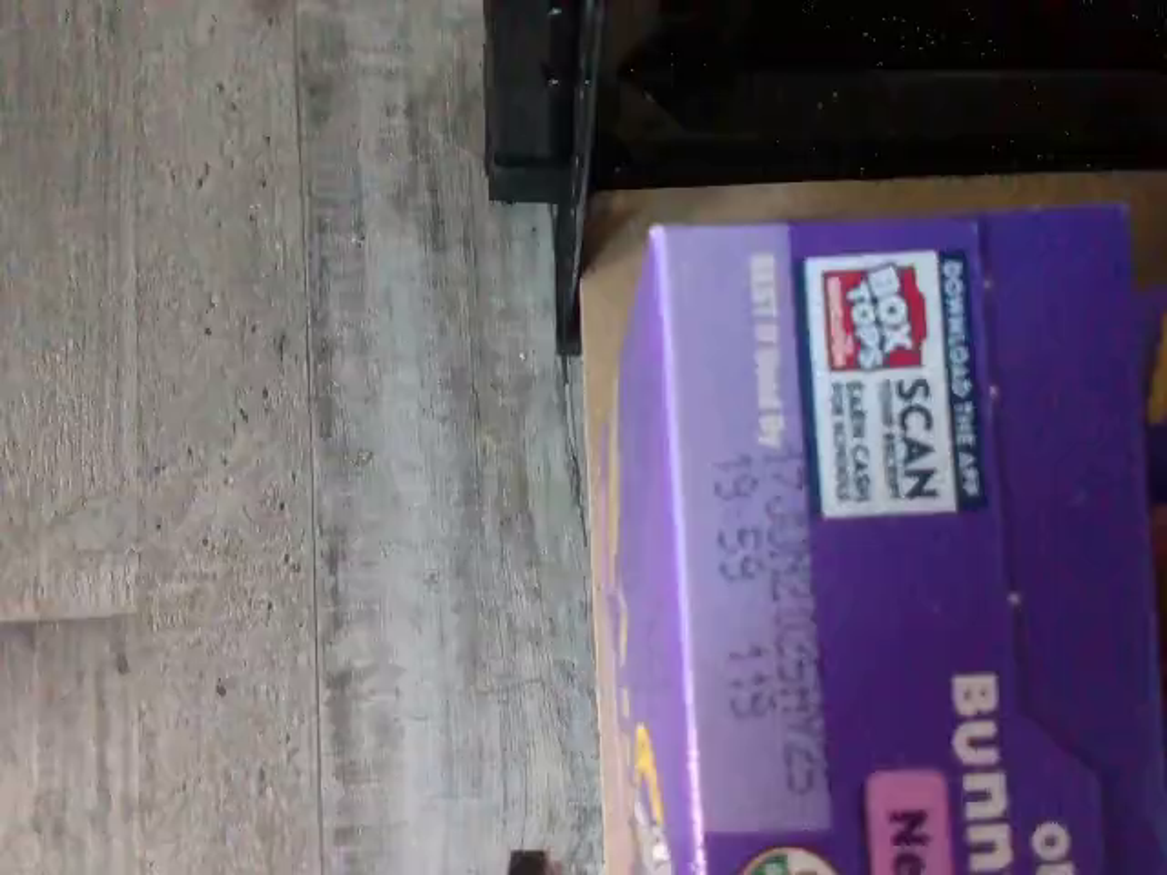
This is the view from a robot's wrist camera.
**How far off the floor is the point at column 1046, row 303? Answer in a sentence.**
Its height is 10.9 inches.

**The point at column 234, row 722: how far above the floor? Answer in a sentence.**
Its height is 0.0 inches.

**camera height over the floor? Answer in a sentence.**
It's 14.7 inches up.

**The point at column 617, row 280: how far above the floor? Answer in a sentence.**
Its height is 2.9 inches.

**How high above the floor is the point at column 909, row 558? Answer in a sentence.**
Its height is 10.8 inches.

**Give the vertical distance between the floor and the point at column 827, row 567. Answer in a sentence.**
Its height is 10.8 inches.

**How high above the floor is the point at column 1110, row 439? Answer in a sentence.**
Its height is 10.8 inches.

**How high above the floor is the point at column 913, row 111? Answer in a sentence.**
Its height is 4.8 inches.

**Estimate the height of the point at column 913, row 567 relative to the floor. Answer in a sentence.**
Its height is 10.8 inches.

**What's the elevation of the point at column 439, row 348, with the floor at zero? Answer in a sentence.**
It's 0.0 inches up.

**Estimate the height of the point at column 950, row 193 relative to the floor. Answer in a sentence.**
It's 3.2 inches up.

